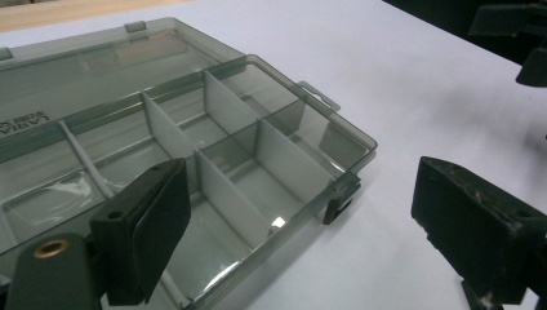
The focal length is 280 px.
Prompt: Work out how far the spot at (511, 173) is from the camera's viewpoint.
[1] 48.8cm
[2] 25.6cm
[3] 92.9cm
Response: 2

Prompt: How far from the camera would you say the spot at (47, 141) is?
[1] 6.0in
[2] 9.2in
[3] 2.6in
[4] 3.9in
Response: 1

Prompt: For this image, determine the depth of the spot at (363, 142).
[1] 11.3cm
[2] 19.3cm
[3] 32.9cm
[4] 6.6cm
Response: 2

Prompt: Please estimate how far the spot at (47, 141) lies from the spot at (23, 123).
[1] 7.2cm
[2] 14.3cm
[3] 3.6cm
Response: 1

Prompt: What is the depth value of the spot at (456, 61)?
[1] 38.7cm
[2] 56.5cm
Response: 1

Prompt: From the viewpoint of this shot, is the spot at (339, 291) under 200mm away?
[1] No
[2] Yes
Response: 2

